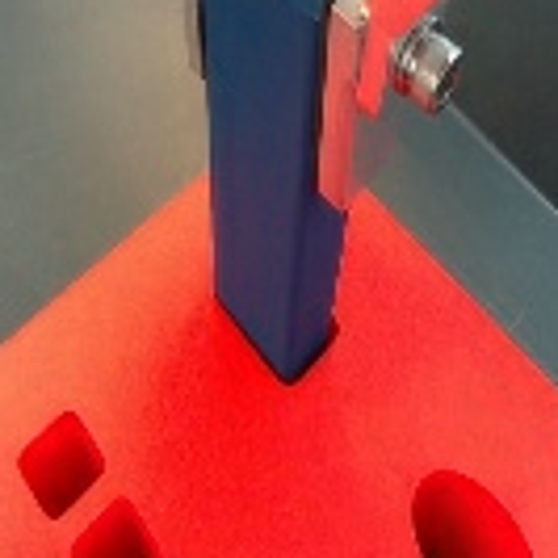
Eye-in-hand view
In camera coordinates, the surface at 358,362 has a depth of 8 inches.
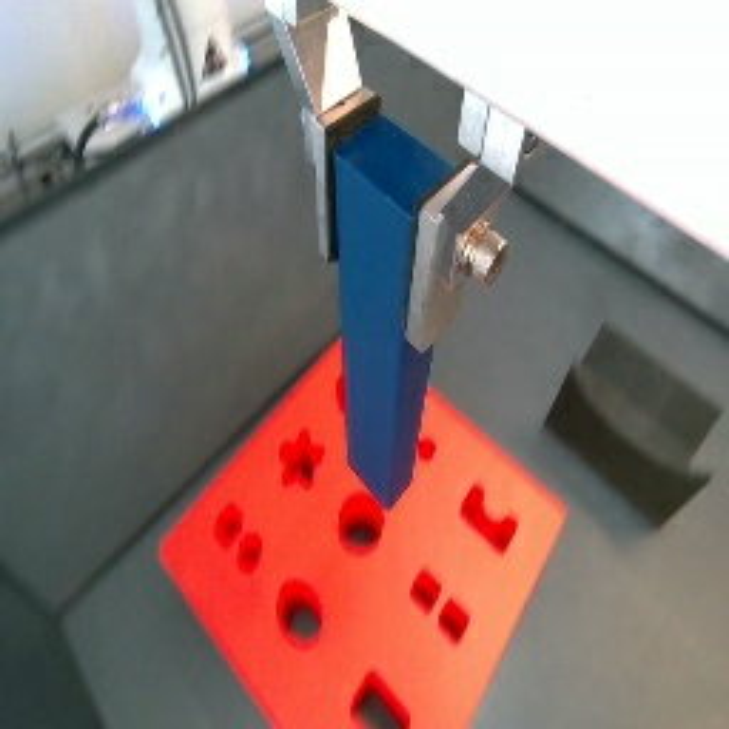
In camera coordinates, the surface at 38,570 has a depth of 14 inches.
